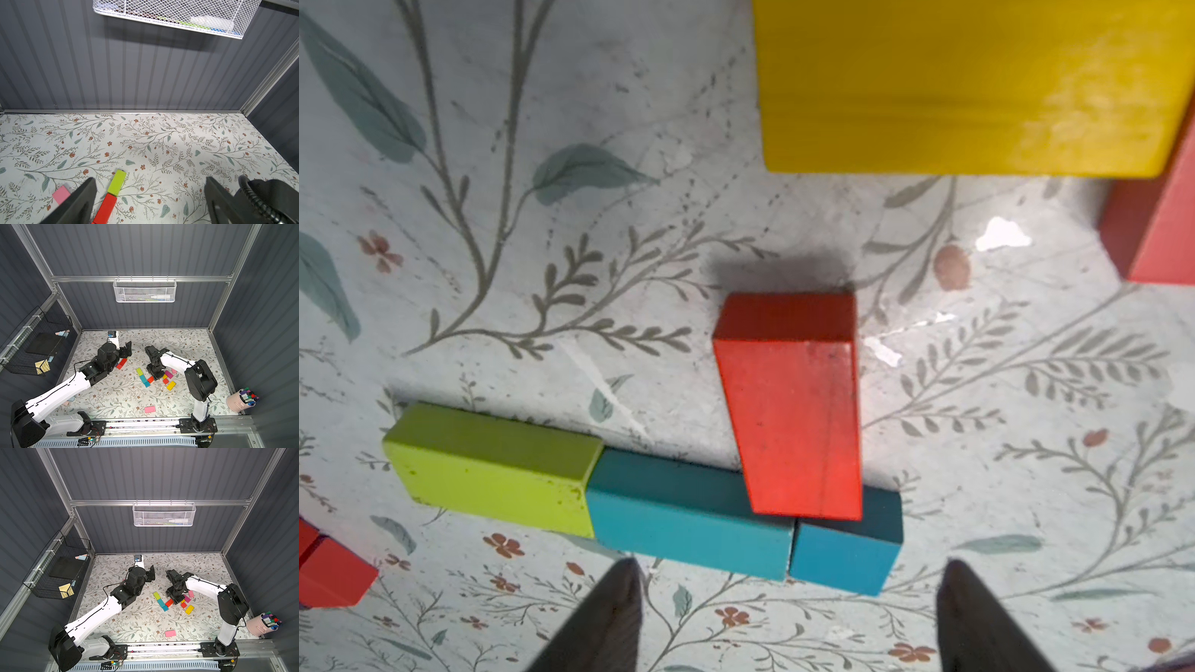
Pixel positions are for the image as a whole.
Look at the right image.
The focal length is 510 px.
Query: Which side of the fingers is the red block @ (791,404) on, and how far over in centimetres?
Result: left: 0.2 cm
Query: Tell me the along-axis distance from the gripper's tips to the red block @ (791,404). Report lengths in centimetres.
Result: 3.1 cm
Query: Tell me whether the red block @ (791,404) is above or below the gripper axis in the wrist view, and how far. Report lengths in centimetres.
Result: up: 1.5 cm
